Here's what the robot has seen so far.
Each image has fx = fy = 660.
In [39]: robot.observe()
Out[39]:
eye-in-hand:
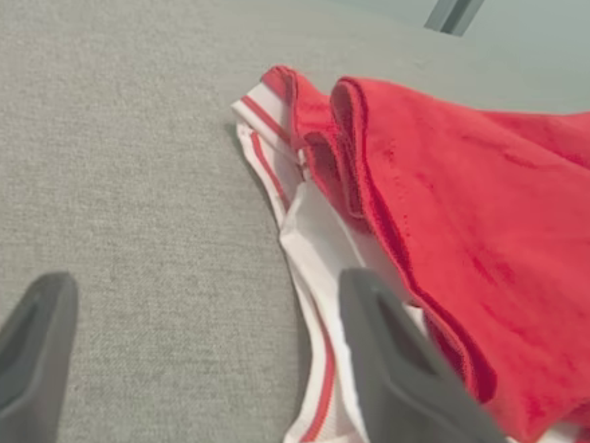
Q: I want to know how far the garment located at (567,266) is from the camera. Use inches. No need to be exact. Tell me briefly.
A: That's 10 in.
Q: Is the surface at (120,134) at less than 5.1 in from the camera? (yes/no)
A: No
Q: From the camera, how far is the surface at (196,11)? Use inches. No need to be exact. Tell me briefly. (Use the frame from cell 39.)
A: It's about 14 in away.
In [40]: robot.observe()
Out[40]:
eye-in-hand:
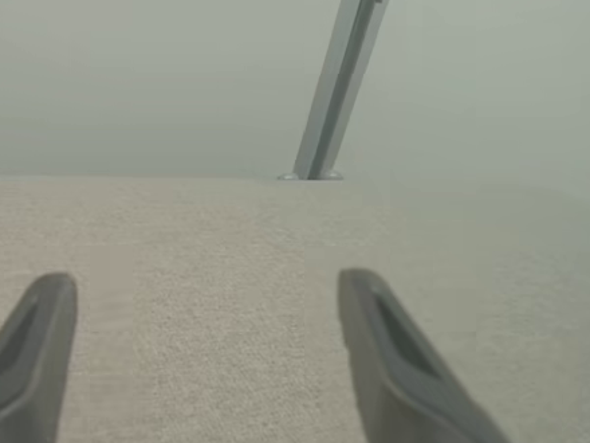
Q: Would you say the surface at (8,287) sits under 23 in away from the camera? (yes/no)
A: Yes
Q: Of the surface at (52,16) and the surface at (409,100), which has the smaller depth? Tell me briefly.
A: The closer one is the surface at (52,16).
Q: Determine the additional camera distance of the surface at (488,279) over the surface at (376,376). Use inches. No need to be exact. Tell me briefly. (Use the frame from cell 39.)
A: Around 6 in, I think.
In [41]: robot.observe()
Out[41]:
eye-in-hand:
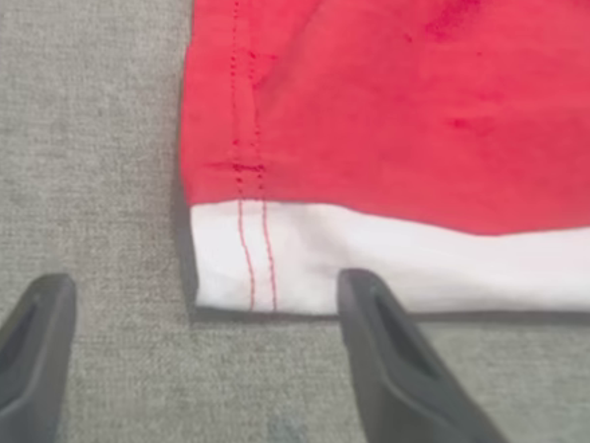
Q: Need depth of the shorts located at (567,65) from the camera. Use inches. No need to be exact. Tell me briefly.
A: About 8 in from the camera.
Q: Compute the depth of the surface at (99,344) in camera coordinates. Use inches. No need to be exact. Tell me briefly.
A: The camera is 5 in from the surface at (99,344).
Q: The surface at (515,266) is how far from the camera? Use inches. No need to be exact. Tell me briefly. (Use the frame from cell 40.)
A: The depth is 18 in.
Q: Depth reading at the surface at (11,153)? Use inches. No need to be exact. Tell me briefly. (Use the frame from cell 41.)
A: It's 6 in away.
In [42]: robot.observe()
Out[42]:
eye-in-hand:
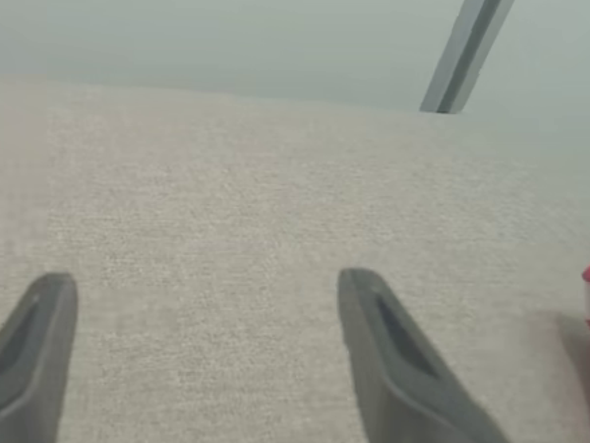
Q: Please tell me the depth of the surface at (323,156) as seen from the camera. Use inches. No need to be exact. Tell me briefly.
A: Roughly 15 in from the viewpoint.
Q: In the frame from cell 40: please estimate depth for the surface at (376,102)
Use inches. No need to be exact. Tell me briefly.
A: Close to 34 in.
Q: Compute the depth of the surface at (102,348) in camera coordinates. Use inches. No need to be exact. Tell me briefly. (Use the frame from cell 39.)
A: The camera is 7 in from the surface at (102,348).
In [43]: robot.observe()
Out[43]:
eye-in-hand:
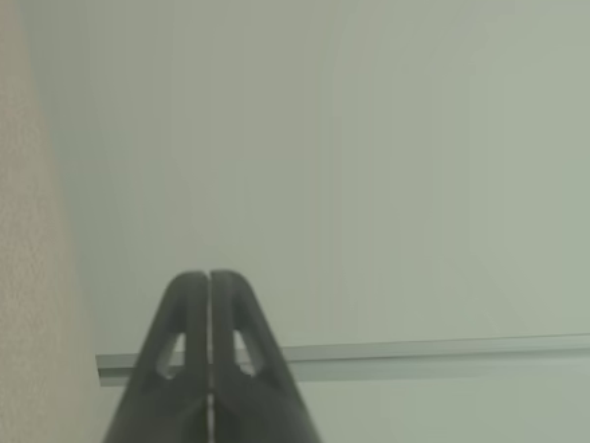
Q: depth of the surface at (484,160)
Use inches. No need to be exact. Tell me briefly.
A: That's 26 in.
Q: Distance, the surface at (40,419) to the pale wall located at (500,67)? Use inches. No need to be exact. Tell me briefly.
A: It's about 19 in.
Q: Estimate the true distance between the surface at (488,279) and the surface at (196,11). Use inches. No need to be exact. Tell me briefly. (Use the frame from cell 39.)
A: Somewhere around 9 in.
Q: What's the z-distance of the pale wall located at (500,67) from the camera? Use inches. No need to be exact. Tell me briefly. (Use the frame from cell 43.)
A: About 24 in from the camera.
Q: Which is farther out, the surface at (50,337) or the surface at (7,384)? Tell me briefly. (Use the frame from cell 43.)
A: The surface at (50,337) sits farther back.
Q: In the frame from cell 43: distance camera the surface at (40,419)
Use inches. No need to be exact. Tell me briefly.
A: 15 in, roughly.
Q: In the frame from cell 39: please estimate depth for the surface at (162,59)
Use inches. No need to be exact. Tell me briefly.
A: Close to 12 in.
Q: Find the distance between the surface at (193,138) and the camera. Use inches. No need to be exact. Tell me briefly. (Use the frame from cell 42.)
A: The depth is 14 in.
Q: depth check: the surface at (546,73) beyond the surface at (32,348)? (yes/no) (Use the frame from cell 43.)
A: Yes
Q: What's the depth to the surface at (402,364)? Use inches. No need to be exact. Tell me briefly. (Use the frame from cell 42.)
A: The surface at (402,364) sits about 3 in away.
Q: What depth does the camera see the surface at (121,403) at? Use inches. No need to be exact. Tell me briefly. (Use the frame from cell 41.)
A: It's roughly 5 in from the lens.
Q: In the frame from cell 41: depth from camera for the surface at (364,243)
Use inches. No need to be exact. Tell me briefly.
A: Estimated at 6 in.
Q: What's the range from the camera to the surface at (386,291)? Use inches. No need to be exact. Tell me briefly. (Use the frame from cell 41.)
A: Close to 4 in.
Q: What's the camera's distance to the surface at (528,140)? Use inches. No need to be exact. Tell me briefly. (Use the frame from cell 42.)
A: Depth: 19 in.
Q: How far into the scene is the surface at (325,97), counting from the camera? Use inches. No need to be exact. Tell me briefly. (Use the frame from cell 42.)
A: About 30 in.
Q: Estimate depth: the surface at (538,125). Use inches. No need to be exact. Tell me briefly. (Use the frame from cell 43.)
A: The depth is 25 in.
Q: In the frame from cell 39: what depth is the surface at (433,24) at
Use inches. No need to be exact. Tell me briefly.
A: Looks like 34 in.
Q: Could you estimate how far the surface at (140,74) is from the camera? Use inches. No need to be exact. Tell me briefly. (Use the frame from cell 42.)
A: The surface at (140,74) sits about 26 in away.
